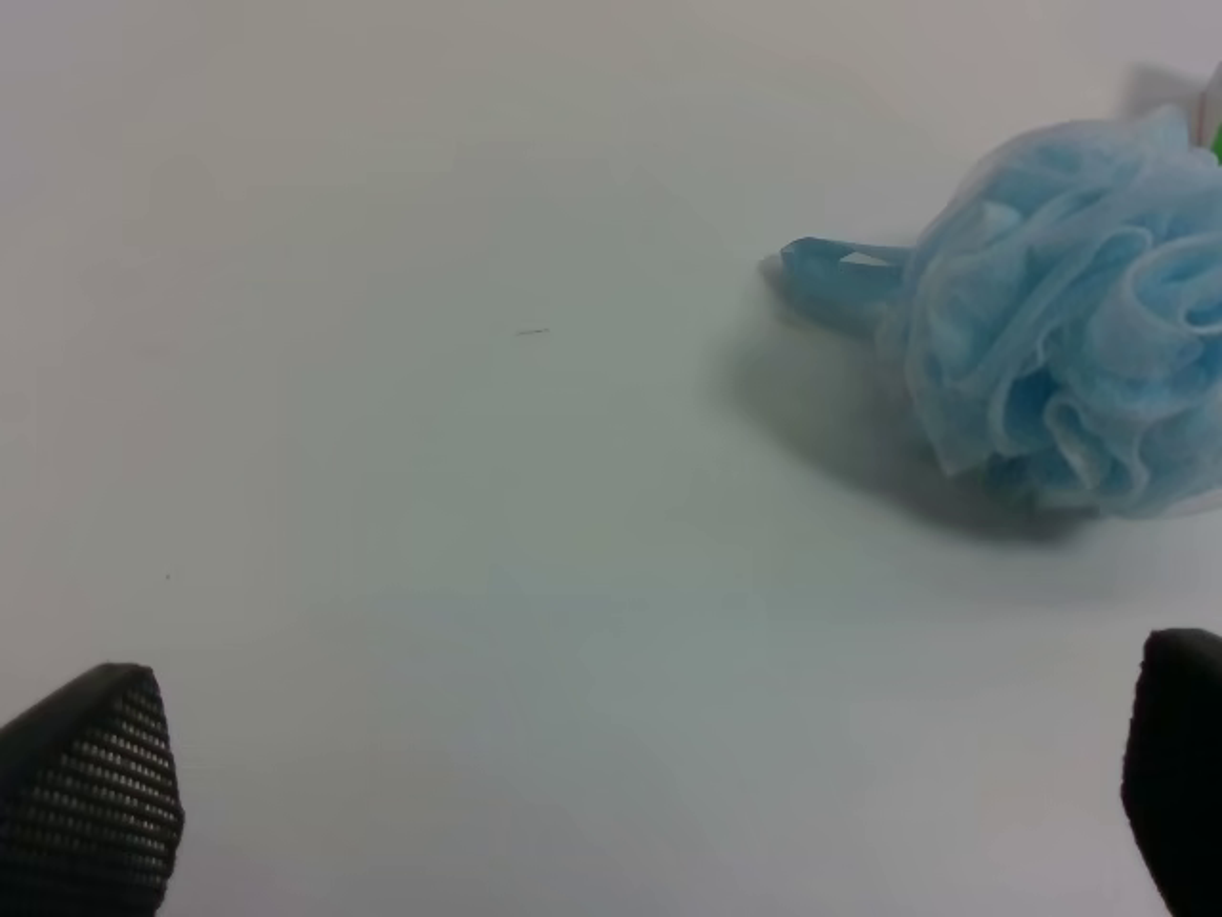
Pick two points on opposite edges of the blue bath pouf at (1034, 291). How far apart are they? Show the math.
Real span: about 12.5 cm
Edge pixels: (989, 155), (1109, 514)
Span in the image = sqrt((1109 - 989)^2 + (514 - 155)^2) = 379 px
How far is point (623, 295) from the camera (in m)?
0.468
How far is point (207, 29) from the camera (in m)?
0.541
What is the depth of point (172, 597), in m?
0.387
